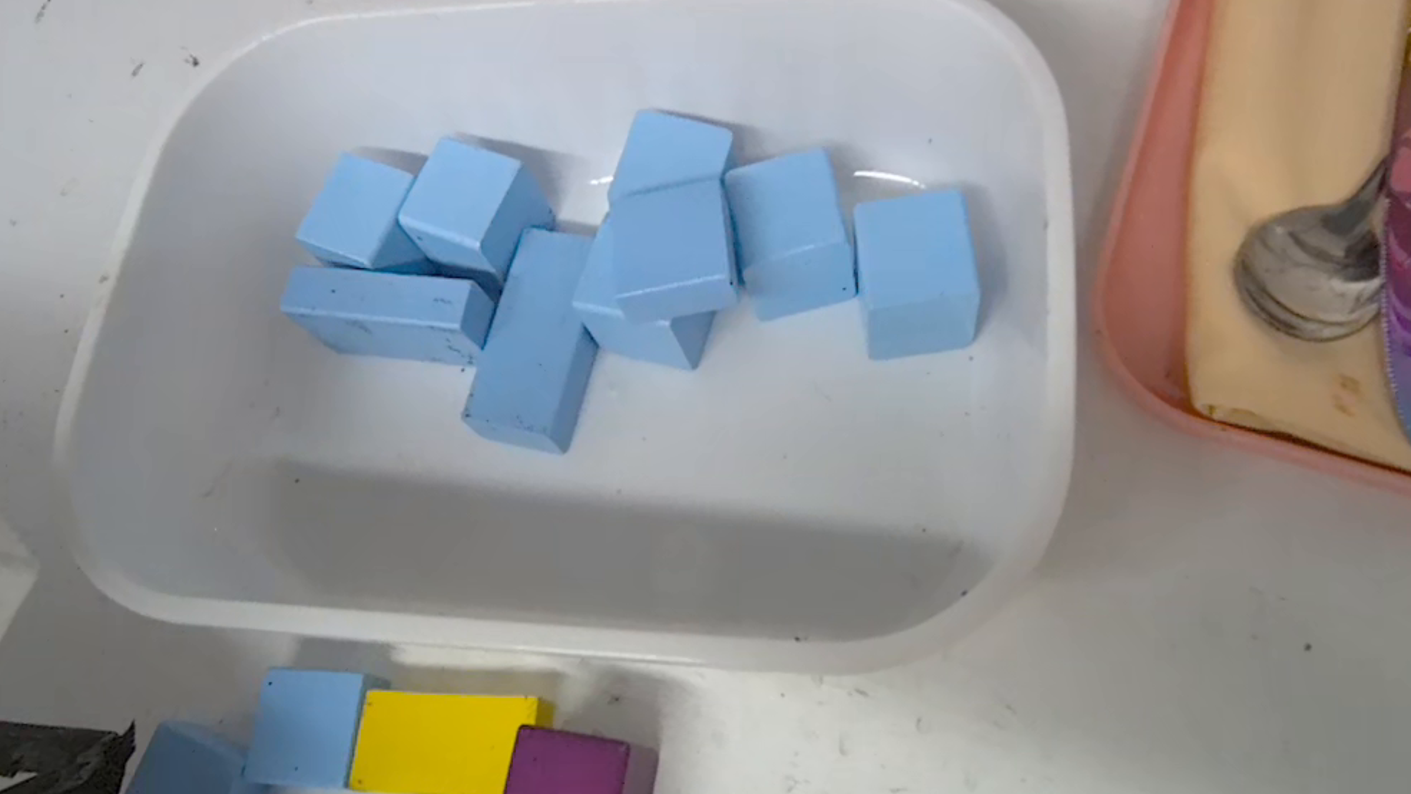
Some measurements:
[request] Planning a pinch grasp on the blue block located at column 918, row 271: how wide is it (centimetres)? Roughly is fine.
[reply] 3 cm
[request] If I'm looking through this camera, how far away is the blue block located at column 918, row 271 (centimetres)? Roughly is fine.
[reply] 25 cm
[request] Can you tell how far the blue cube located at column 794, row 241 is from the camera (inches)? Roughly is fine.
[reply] 10 in
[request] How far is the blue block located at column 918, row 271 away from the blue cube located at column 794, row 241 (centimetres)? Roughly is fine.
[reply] 3 cm
